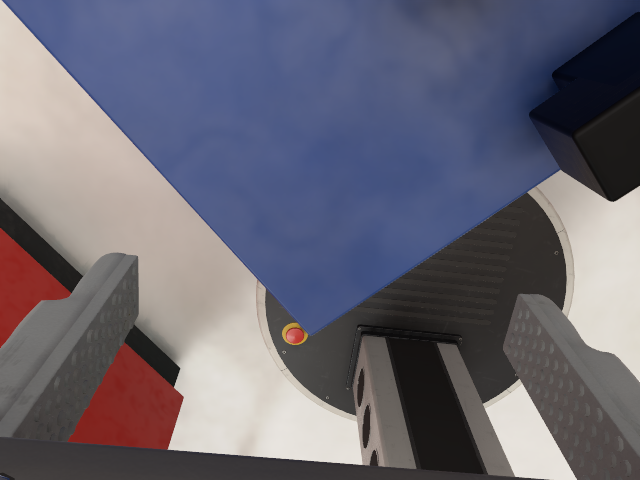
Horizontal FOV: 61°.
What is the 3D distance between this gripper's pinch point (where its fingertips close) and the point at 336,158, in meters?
0.090

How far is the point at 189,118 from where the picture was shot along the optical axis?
0.228 metres

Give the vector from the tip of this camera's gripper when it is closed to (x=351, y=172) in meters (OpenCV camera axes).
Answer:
(0.011, -0.048, 0.075)

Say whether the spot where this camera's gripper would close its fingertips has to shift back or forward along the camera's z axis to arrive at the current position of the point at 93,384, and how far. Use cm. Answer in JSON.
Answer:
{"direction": "back", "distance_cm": 3.7}

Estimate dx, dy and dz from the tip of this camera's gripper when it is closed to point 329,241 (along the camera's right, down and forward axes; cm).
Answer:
(0.2, -1.8, 8.7)

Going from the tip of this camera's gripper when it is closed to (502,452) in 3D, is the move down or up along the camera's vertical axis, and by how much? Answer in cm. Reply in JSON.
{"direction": "down", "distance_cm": 27.5}

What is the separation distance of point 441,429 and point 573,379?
70.7 cm

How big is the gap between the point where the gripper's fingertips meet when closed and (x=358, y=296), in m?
0.101

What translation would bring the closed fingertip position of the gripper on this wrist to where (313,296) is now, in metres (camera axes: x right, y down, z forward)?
(-0.006, 0.008, 0.098)

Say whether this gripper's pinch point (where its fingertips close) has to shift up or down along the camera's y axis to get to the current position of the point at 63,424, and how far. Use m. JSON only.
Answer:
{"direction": "down", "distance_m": 0.019}

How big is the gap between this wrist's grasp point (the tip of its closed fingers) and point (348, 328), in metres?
0.855

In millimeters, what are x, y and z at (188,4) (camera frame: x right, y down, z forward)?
(-51, -91, 211)

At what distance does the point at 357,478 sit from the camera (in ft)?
0.240

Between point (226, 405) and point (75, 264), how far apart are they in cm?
51.0

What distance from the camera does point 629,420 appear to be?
112 millimetres

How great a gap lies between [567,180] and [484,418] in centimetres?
61.3

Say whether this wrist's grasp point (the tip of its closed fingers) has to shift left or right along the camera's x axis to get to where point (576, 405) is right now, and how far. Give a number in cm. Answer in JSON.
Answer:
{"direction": "right", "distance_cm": 5.6}

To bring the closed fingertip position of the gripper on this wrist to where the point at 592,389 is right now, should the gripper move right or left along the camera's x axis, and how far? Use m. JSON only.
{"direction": "right", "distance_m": 0.058}

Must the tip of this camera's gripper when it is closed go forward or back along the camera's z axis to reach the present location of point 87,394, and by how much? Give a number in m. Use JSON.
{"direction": "back", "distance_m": 0.039}

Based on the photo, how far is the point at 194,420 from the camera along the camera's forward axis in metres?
1.419
